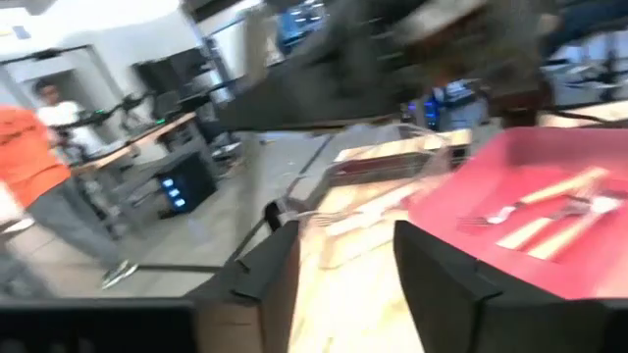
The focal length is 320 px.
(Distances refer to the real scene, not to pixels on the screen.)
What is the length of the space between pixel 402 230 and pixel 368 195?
1.603 ft

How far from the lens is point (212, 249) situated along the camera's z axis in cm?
234.9

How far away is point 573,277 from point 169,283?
2.33 meters

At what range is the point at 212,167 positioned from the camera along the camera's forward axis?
3.59 metres

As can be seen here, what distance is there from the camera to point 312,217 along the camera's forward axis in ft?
1.86

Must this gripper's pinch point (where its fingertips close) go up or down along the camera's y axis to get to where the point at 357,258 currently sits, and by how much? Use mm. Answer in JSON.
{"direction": "down", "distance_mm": 91}

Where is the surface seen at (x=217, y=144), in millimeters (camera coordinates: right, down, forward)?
(-1318, -461, 4189)

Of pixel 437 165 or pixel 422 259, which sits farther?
pixel 437 165

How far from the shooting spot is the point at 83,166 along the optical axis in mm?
2693

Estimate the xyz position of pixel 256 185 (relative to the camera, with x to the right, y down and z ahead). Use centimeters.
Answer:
(-59.6, 6.1, 312.6)

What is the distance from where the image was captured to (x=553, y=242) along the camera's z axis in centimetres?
33.7

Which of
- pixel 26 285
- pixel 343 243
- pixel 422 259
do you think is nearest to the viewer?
pixel 422 259

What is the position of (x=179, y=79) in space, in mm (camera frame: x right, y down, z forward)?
(-1610, -1162, 3684)

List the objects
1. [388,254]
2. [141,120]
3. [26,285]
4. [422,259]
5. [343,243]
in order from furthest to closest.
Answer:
[141,120] → [26,285] → [343,243] → [388,254] → [422,259]

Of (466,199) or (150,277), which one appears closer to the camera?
(466,199)

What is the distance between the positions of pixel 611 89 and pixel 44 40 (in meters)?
4.87

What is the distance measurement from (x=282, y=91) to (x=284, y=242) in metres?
0.08

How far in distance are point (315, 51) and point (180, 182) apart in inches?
125.58

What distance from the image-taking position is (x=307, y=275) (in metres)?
0.46

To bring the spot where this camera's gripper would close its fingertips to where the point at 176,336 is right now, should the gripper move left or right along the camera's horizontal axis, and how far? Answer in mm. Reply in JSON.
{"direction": "left", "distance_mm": 26}

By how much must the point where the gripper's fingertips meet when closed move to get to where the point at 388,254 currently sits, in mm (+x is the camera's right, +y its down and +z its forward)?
(86, 83, 321)

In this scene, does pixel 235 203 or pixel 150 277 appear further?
pixel 235 203

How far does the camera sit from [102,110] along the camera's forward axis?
131.41 inches

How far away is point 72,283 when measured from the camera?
2686 millimetres

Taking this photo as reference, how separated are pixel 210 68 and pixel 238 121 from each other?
13.335 ft

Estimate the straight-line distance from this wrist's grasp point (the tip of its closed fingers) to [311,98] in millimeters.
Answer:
67

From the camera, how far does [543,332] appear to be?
0.144 feet
